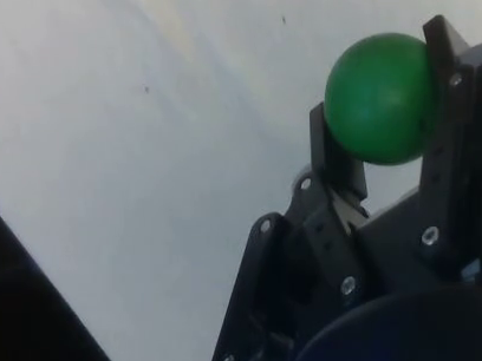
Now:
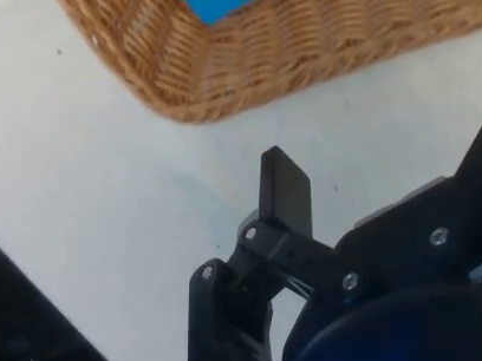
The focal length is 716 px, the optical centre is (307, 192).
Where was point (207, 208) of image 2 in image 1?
[137, 36]
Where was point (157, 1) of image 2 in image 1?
out of view
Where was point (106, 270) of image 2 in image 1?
[16, 110]
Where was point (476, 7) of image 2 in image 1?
out of view
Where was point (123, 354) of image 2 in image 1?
[29, 220]
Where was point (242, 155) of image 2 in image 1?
out of view
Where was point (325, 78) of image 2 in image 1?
out of view
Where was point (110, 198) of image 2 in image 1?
[25, 15]
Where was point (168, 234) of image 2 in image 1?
[90, 67]
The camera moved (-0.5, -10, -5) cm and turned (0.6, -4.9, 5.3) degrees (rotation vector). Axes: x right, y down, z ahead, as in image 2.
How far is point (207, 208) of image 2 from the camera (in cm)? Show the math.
In image 1: (137, 36)
Lens distortion: small
Corrected for the turn = (137, 36) rotated by (-0.6, 4.9, -5.3) degrees = (188, 60)
Parallax in y = 60 - 208 = -148 px
Pixels from centre = 60 - 192 = -132 px
Depth = (focal length · move down - pixels from centre · move ahead) / parallax = (716 · (-10) - (-132) · (-5)) / (-148) = (-7160 - 660) / (-148) = -7820 / (-148) = 52.8 cm
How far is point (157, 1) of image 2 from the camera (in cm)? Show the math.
In image 1: out of view, so can't triangulate
Estimated depth ≈ 41.0 cm
